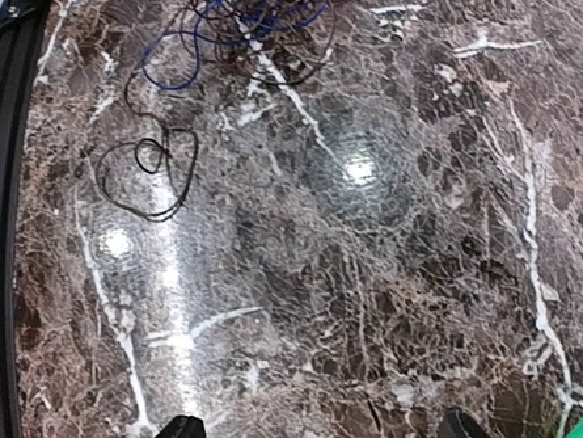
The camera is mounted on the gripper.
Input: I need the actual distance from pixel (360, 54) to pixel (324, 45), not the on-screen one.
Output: 2.8 cm
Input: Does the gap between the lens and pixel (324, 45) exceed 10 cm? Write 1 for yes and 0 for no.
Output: 1
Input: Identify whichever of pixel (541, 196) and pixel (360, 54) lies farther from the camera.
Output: pixel (360, 54)
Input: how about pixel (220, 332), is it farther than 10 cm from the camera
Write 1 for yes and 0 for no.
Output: 1
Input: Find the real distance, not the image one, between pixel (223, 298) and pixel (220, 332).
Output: 1.9 cm
